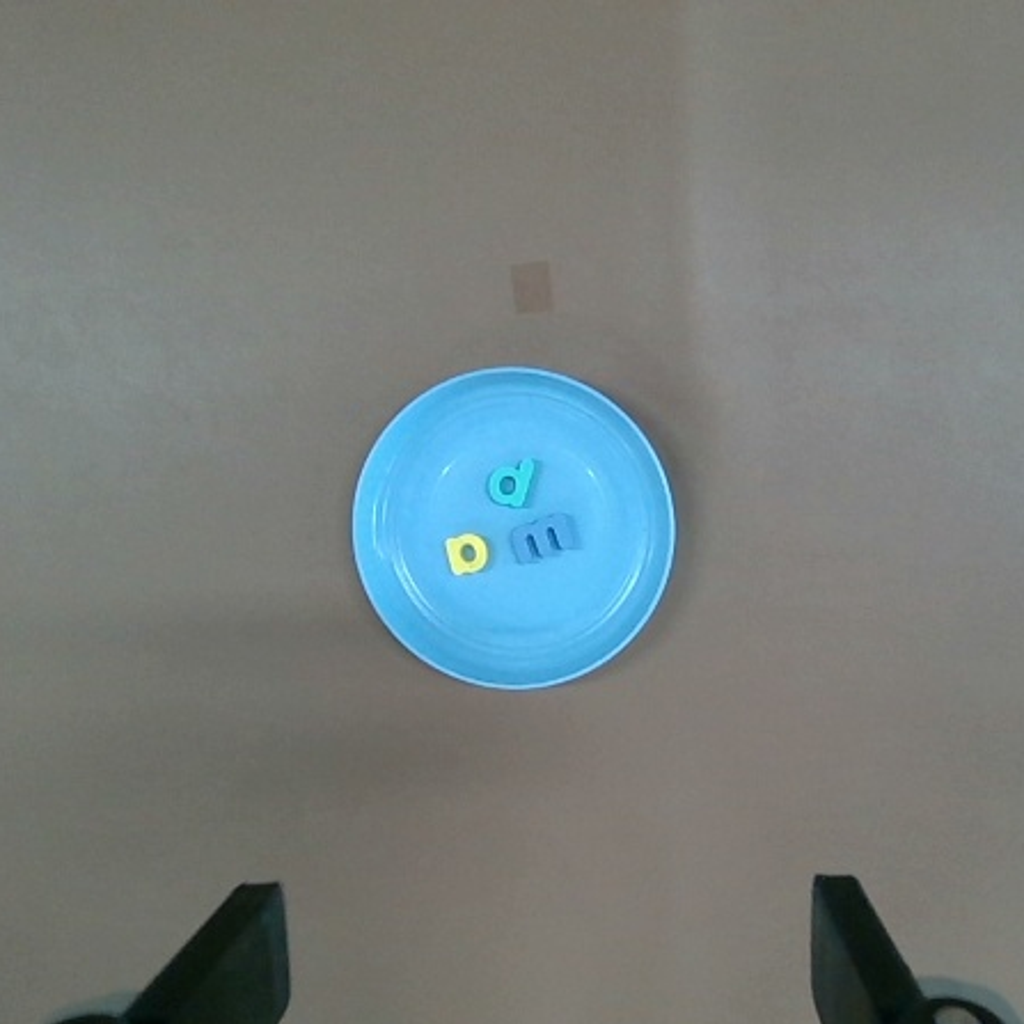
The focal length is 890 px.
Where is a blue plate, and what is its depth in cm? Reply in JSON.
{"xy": [422, 631], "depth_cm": 56.6}
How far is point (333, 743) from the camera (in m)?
0.59
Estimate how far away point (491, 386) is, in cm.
54.3
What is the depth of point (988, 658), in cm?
57.1
